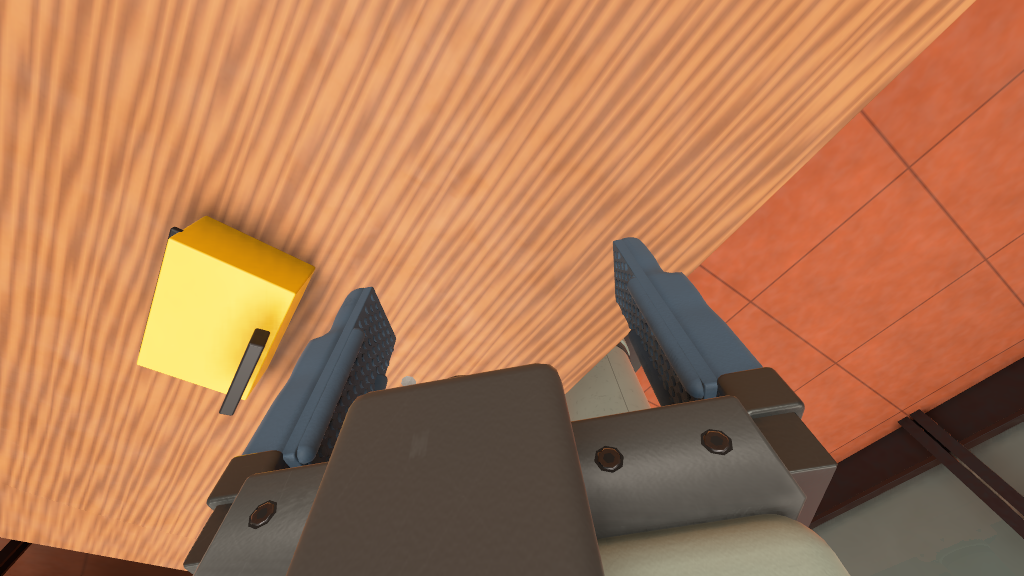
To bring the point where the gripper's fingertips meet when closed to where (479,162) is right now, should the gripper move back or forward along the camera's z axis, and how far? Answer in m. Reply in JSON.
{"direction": "forward", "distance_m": 0.179}

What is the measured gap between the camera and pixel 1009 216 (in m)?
1.32

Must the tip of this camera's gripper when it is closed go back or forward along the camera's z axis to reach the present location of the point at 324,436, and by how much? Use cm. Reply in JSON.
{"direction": "back", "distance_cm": 5.6}

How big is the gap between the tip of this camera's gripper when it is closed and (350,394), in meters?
0.07

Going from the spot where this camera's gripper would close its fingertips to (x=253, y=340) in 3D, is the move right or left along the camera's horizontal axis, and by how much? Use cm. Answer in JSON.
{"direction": "left", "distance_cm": 20.7}

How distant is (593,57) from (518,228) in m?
0.15

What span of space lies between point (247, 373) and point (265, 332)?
0.130 ft

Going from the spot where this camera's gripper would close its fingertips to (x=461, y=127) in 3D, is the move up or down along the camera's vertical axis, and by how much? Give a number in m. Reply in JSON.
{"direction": "up", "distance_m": 0.135}

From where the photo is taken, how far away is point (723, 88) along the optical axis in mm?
316

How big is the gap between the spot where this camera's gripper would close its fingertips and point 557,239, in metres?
0.23

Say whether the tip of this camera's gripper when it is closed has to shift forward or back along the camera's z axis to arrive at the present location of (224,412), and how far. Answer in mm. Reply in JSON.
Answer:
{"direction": "forward", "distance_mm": 196}

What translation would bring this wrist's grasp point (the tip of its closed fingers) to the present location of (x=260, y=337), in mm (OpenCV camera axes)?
(-205, 40, 165)

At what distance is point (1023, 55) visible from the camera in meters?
1.05

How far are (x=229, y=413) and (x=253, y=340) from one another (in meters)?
0.10

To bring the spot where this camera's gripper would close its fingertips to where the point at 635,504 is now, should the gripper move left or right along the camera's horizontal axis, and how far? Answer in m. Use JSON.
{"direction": "right", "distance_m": 0.024}

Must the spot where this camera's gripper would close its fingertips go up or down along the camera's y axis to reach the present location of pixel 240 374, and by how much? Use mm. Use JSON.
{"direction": "down", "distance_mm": 72}

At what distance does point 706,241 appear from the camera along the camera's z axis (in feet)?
1.28

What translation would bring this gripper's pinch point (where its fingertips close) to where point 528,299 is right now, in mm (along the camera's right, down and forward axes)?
(24, 11, 259)

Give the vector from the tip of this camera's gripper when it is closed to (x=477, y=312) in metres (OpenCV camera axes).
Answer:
(-0.032, 0.025, 0.265)

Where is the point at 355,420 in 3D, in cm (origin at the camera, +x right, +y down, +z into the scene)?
(-2.1, 1.8, 5.3)
